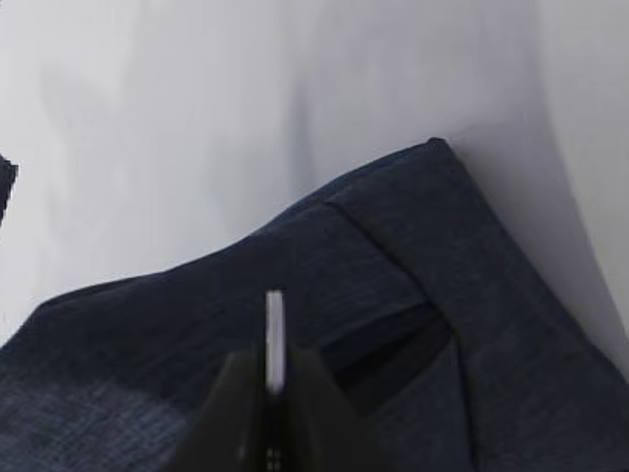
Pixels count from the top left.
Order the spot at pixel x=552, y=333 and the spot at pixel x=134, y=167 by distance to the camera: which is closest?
The spot at pixel x=552, y=333 is closer.
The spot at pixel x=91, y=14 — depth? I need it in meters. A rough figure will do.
Maybe 0.50 m.
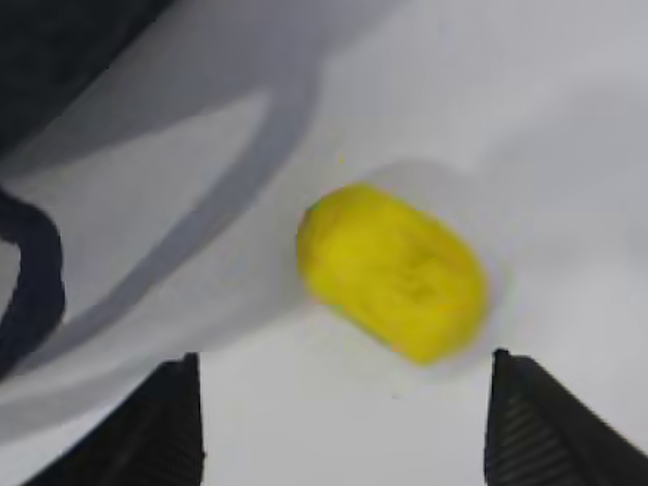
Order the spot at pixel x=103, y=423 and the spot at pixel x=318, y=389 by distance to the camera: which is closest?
The spot at pixel x=103, y=423 is closer.
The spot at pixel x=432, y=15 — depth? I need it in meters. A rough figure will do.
Maybe 0.27 m.
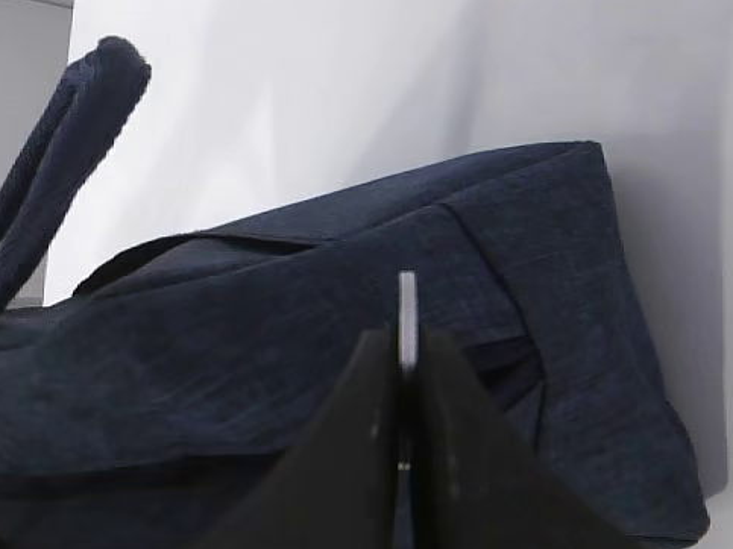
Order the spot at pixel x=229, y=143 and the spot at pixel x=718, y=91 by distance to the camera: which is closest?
The spot at pixel x=718, y=91 is closer.
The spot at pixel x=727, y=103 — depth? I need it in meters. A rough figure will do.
Maybe 0.24 m.
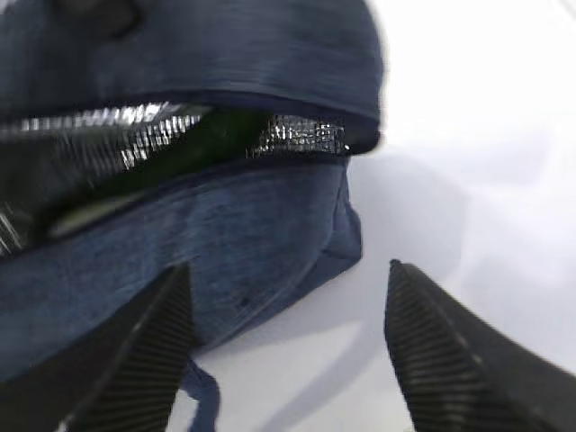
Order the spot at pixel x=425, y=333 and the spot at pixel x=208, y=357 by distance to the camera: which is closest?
The spot at pixel x=425, y=333 is closer.
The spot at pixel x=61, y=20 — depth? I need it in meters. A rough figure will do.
Maybe 0.18 m.
